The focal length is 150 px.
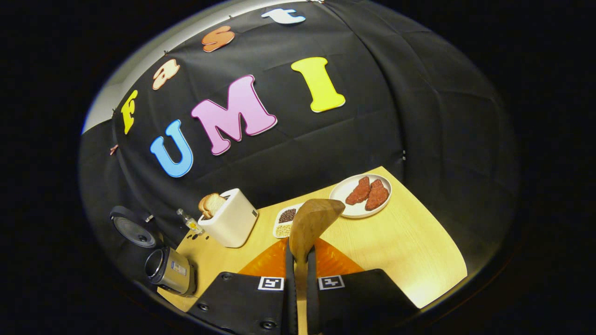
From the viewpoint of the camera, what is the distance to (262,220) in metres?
0.57

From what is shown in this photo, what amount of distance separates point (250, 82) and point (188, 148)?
0.50 meters

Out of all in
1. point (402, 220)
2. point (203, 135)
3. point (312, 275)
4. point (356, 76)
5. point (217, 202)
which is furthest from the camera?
point (203, 135)

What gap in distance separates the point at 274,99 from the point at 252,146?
26.3 cm

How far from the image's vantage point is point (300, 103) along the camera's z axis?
0.59 m

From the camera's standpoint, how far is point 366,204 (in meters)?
0.39

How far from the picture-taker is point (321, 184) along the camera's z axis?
2.436 ft

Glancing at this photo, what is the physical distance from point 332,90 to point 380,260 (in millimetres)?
709

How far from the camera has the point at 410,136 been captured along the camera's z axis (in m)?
0.57

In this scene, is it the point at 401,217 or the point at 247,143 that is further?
the point at 247,143

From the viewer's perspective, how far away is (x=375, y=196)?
0.40 m

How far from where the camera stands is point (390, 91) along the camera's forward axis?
0.54 metres

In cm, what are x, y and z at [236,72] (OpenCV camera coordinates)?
(-29.2, -52.4, 50.7)

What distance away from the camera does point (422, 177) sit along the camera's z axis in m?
0.59

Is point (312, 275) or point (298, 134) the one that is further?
point (298, 134)

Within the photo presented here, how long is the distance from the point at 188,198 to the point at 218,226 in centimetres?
55.8

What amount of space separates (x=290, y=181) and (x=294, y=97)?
0.45 meters

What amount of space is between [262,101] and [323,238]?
24.91 inches

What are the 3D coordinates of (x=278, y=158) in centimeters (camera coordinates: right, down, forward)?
(-9.6, -6.6, 68.4)

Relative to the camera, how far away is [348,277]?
0.06m

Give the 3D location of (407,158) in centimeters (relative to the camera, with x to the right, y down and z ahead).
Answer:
(58.5, -7.7, 65.4)

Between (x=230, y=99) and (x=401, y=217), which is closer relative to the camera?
(x=401, y=217)

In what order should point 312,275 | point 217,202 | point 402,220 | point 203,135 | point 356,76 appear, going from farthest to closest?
point 203,135, point 356,76, point 217,202, point 402,220, point 312,275
